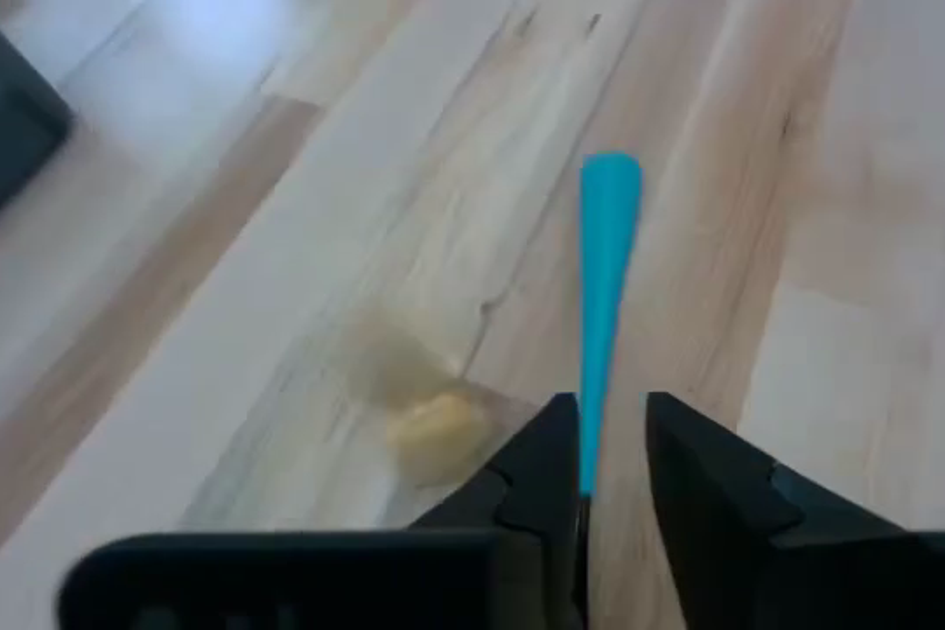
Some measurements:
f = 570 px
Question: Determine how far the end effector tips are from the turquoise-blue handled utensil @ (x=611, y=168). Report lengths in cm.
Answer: roughly 10.3 centimeters

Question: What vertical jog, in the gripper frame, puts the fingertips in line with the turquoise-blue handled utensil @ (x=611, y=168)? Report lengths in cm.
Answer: up: 3.9 centimeters

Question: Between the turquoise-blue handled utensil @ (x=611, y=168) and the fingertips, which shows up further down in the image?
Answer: the fingertips

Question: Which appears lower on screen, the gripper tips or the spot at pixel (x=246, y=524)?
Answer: the spot at pixel (x=246, y=524)

